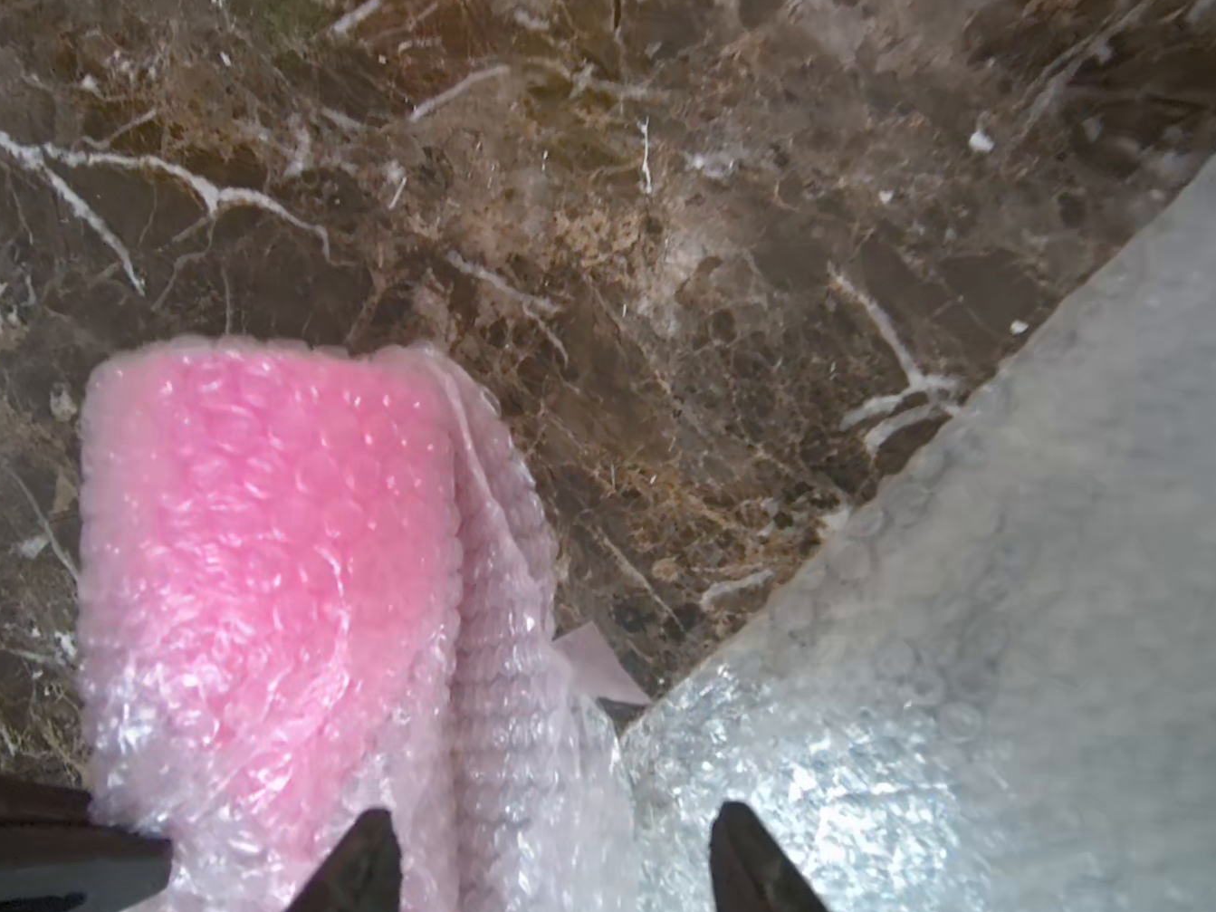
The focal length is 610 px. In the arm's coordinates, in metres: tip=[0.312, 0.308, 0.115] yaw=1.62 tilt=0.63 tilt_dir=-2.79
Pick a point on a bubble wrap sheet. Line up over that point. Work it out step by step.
Bubble wrap sheet: pixel (1066, 716)
Where the gripper would land: (619, 717)
Gap right in the image ~ 0.116 m
Gap up in the image ~ 0.006 m
Image right, in the arm's axes = (cos(yaw), sin(yaw)) = (cos(1.62), sin(1.62)) = (-0.049, 0.999)
Image up, in the arm's axes = (-sin(yaw), cos(yaw)) = (-0.999, -0.049)
Move = gap right * image right + gap up * image up = 0.116 * (-0.049, 0.999) + 0.006 * (-0.999, -0.049) = (-0.012, 0.116) m
Goal = tip + move = (0.312, 0.308) + (-0.012, 0.116) = (0.300, 0.424) m
Length of the move = sqrt((-0.012)**2 + 0.116**2) = 0.117 m
Lined up before the move (within 0.02 m)? 0.117 >= 0.02, so no
